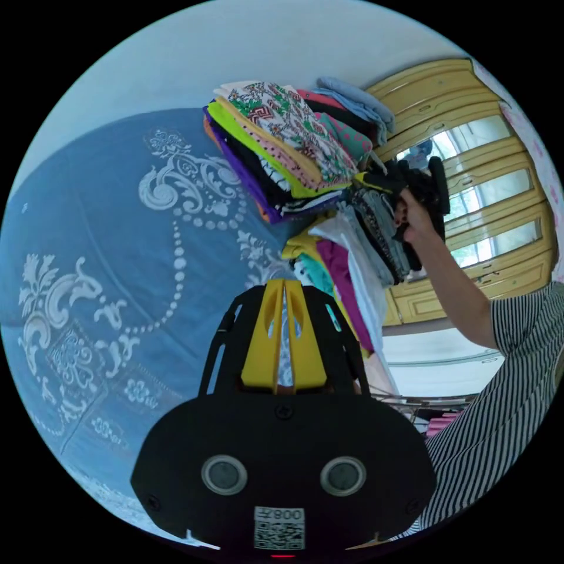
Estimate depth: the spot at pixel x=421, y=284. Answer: 1.340 m
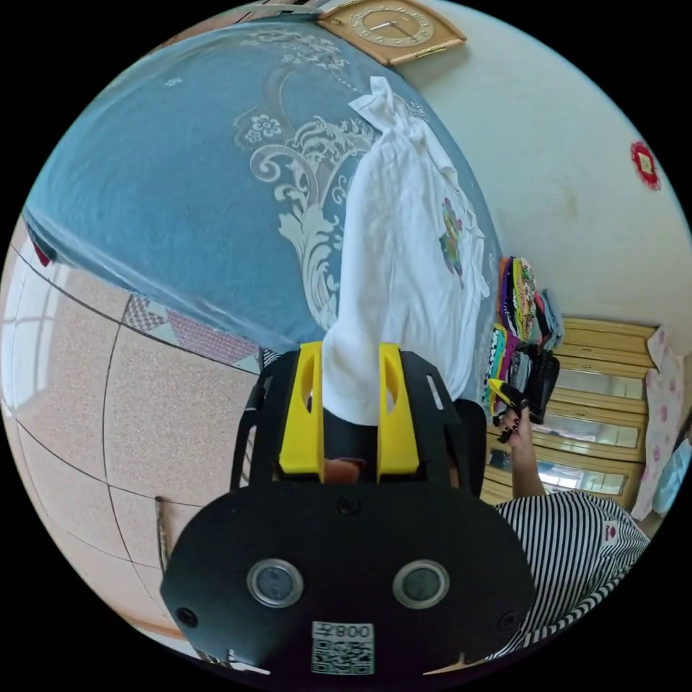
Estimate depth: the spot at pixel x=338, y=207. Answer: 0.284 m
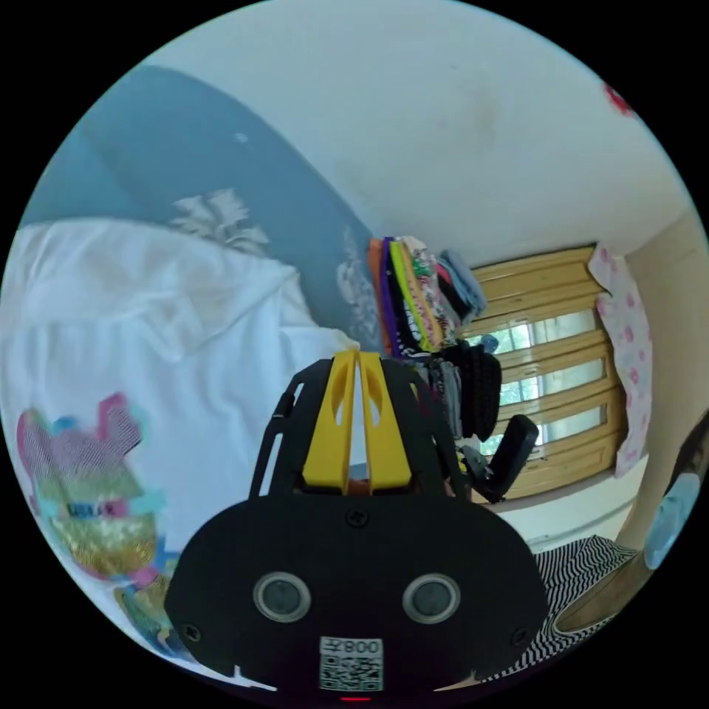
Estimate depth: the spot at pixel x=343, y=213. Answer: 0.687 m
